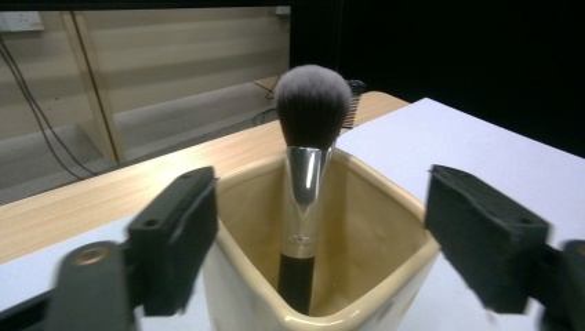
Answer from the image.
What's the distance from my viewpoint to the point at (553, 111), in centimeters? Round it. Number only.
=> 76
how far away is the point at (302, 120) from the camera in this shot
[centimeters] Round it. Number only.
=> 13
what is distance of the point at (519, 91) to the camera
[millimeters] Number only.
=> 809
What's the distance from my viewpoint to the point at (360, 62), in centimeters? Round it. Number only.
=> 126
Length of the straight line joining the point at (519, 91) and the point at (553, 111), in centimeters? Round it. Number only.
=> 9
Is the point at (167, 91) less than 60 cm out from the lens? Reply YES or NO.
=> NO
